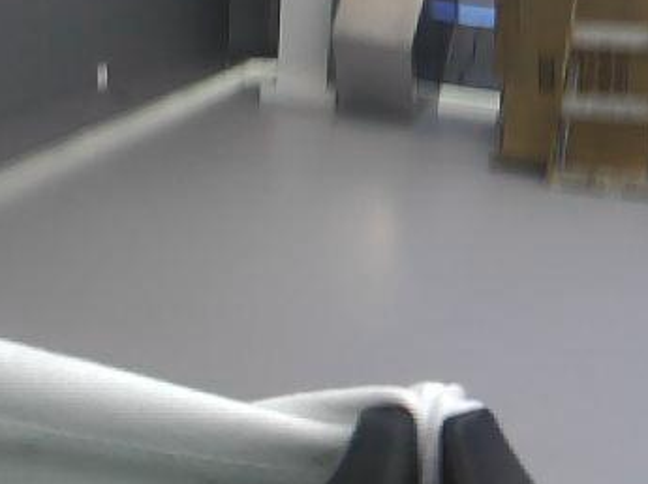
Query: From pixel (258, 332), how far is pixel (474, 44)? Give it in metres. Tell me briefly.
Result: Straight line: 3.66 m.
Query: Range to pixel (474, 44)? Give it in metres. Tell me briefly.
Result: About 6.03 m.
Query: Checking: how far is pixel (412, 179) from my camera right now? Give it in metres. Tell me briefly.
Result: I'd say 4.59 m.
